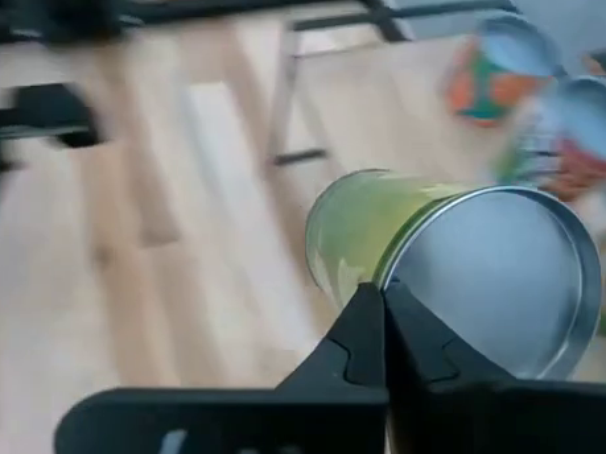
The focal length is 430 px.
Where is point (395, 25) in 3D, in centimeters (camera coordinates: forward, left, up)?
(56.2, -12.4, 26.8)

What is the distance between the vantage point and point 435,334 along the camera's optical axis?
0.244ft

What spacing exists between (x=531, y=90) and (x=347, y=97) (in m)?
0.13

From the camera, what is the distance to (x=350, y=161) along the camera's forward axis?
0.30m

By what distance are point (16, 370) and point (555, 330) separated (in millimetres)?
393

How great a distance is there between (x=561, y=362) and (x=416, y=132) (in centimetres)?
22.0

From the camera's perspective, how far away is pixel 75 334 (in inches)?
14.68

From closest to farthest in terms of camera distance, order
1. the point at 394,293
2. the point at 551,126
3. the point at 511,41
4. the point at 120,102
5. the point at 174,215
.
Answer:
1. the point at 394,293
2. the point at 551,126
3. the point at 511,41
4. the point at 174,215
5. the point at 120,102

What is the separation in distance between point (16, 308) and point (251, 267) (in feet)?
0.66

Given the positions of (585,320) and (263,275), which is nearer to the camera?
(585,320)

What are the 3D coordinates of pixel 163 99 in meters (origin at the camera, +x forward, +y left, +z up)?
(0.489, 0.156, 0.143)

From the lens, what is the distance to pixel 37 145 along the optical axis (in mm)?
447

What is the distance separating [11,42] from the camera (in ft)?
1.63

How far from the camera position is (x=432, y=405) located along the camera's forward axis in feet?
0.20

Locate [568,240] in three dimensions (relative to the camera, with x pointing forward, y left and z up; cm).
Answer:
(12.5, -8.1, -0.4)

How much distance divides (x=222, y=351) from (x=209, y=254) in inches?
3.69

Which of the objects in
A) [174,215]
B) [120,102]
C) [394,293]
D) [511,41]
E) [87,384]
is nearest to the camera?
[394,293]

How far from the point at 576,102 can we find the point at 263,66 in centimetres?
37.2

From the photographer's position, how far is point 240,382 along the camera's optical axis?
369 mm

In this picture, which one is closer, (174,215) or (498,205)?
(498,205)

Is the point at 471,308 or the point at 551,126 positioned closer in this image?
the point at 471,308

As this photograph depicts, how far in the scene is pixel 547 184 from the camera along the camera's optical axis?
25.7 cm

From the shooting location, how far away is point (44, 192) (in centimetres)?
42.6
